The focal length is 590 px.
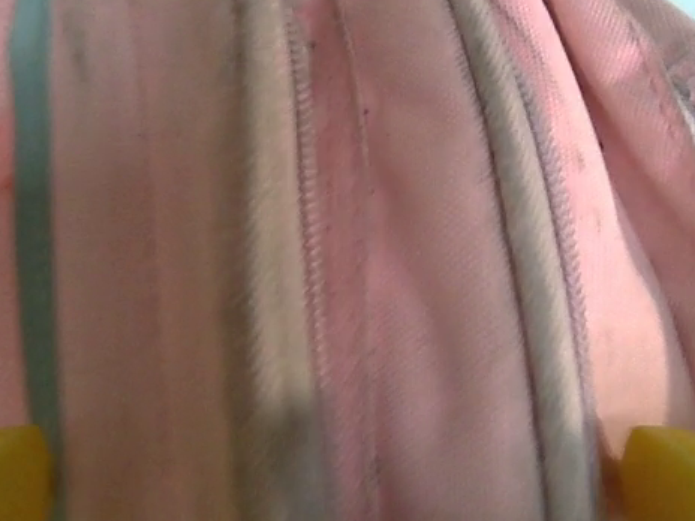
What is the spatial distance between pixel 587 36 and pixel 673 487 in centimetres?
7.5

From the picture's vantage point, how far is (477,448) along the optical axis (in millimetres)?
89

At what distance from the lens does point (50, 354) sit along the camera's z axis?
0.103 metres

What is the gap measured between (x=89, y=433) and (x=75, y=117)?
5.8cm

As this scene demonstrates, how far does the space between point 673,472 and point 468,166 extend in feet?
0.174

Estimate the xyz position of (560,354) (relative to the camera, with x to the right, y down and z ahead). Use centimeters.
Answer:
(3.1, 1.4, 8.9)

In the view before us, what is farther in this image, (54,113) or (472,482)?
(54,113)

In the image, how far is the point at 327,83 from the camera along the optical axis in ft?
0.341

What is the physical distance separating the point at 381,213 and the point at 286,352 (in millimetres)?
28

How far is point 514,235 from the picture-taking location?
0.092 meters

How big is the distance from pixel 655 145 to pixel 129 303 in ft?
0.309

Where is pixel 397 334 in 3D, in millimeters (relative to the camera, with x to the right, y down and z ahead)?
(8, 12, 97)

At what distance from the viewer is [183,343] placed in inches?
3.79

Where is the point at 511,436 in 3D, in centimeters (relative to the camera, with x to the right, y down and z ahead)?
(2.4, 2.6, 8.9)

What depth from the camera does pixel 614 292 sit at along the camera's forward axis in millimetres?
99

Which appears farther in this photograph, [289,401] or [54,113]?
[54,113]

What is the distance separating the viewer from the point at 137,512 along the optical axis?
0.313 ft

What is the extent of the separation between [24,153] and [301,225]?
0.060 meters

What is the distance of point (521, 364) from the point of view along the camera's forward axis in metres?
0.090

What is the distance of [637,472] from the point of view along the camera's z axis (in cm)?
9.4
